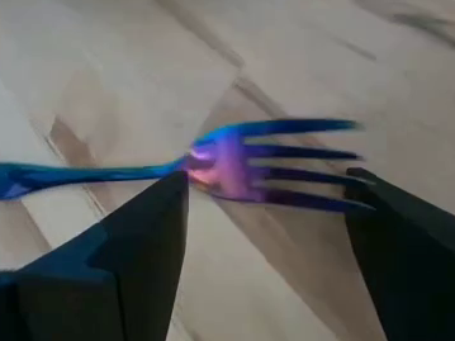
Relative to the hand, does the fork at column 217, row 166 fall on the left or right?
left
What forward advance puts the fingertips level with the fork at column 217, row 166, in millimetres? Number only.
29
